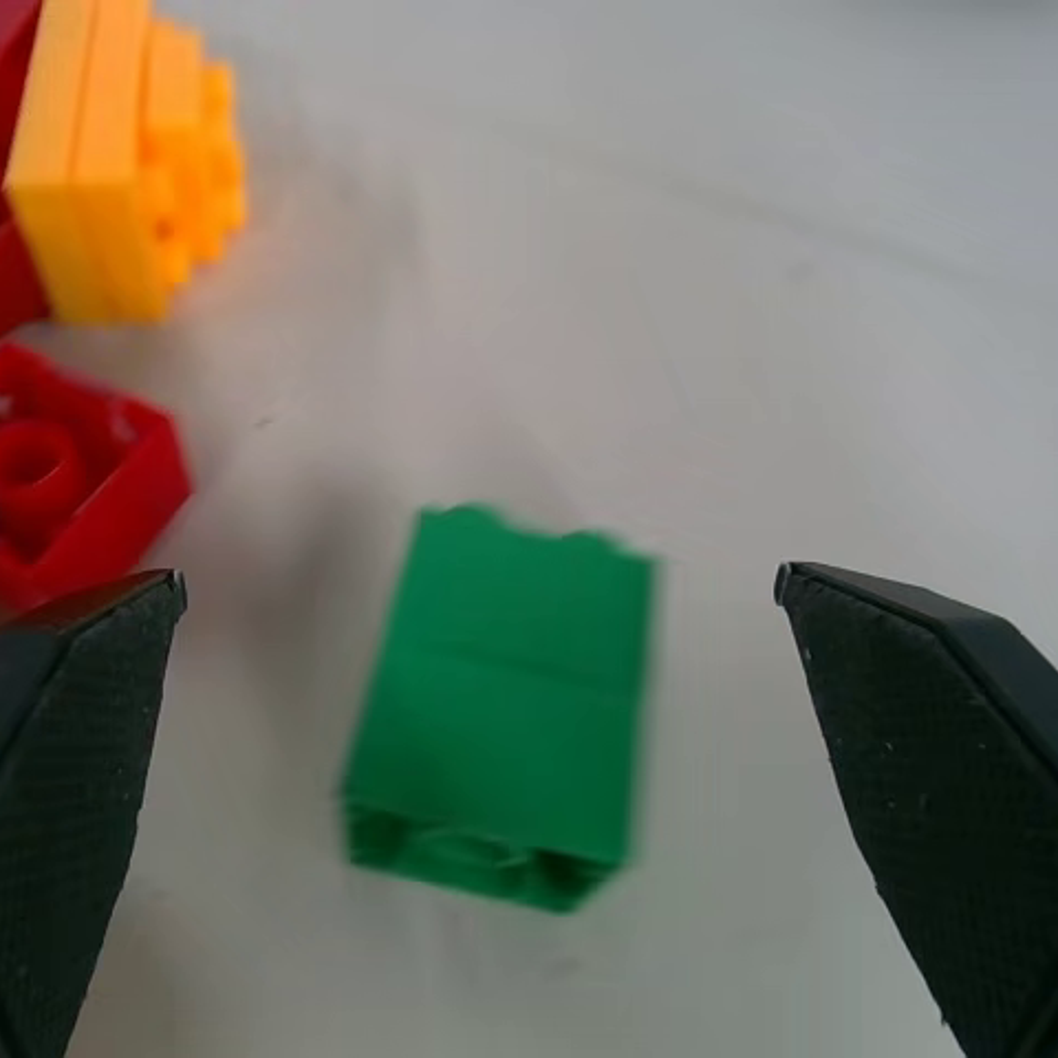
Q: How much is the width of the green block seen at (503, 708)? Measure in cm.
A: about 3.5cm
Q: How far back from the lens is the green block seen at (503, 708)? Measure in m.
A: about 0.110m
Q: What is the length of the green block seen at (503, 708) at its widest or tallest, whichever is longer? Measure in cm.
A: about 5.0cm
